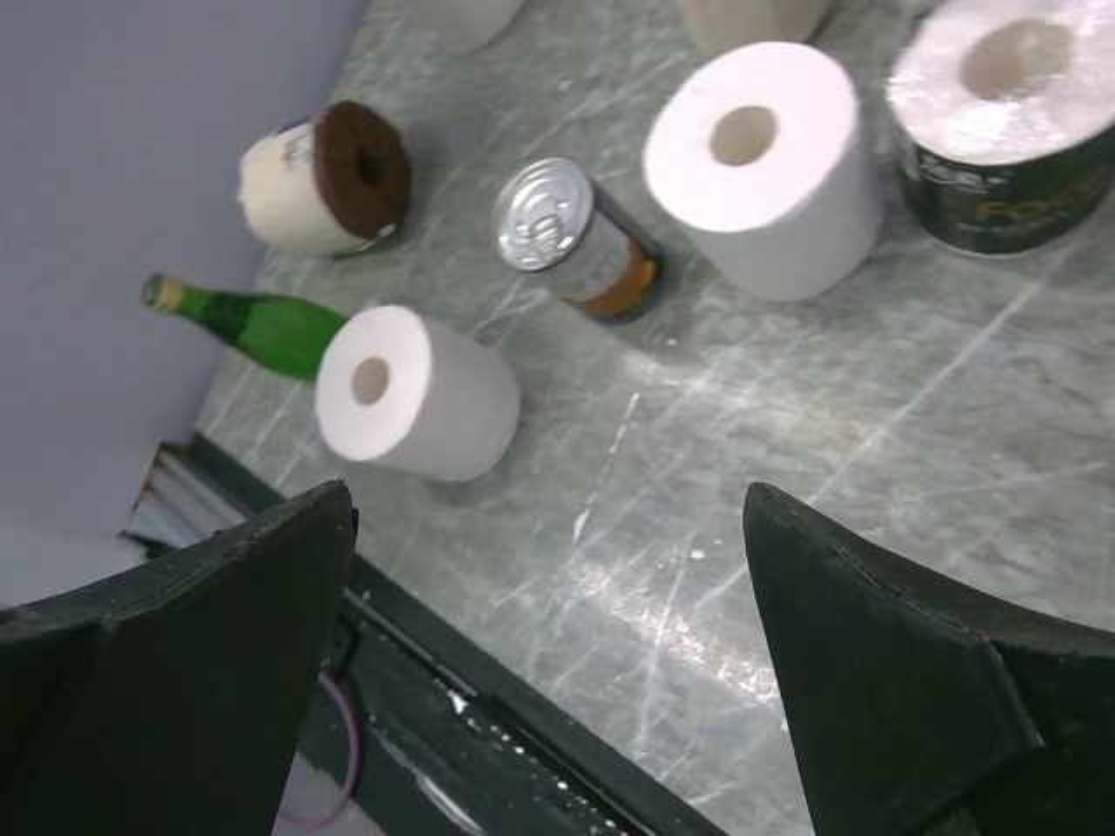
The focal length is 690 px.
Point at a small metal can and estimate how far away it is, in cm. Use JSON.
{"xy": [563, 234], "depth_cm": 39.9}
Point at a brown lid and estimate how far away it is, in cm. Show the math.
Position in the image: (361, 166)
Opposite edges: (362, 105), (362, 237)
Apparent size = 237 - 105 = 132 px
Physical size: about 11.6 cm
Distance from the camera = focal length * physical size / apparent size = 690 * 11.6 / 132 = 60.6 cm
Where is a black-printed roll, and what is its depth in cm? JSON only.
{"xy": [1000, 91], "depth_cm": 29.2}
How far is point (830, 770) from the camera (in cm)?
10.0
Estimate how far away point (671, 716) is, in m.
0.414
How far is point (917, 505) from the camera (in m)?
0.368
